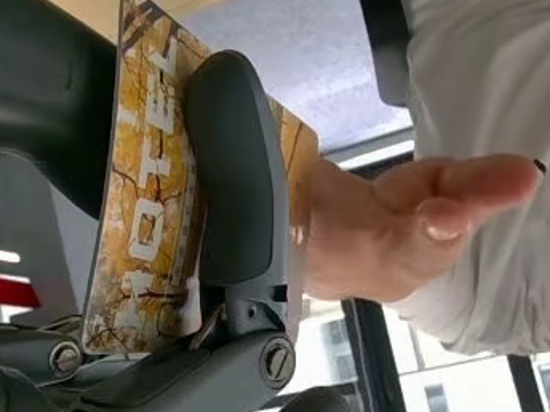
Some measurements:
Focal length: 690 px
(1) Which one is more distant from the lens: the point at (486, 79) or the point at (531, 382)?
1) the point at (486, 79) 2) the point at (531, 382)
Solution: 2) the point at (531, 382)
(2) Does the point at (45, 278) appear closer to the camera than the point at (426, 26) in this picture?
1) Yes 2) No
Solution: 2) No
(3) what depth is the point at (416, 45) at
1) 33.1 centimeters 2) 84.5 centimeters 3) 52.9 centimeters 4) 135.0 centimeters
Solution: 2) 84.5 centimeters
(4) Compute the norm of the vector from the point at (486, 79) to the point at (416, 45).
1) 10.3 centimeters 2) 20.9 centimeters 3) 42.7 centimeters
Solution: 1) 10.3 centimeters
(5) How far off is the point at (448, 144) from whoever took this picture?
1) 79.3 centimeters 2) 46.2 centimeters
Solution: 1) 79.3 centimeters
